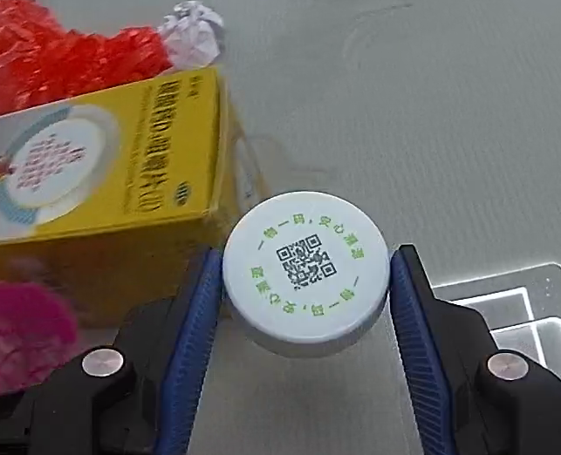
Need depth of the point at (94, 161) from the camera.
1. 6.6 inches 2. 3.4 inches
1
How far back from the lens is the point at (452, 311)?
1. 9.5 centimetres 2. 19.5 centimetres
1
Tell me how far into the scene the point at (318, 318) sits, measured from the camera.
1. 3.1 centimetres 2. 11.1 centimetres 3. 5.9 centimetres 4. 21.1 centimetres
2
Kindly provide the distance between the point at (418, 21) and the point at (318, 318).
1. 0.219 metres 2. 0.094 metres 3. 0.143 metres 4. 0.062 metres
1
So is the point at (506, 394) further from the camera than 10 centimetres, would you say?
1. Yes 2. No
2
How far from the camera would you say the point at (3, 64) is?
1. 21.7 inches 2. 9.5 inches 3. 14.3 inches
2
